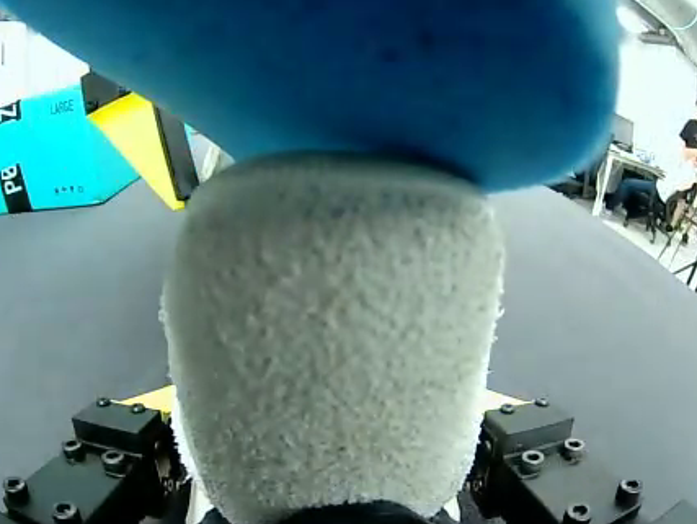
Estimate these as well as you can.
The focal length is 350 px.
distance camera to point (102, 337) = 0.159 m
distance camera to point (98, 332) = 0.162 m
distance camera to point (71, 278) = 0.203 m
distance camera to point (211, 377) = 0.049 m
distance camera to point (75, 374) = 0.130 m
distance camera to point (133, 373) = 0.142 m
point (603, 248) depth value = 0.328 m
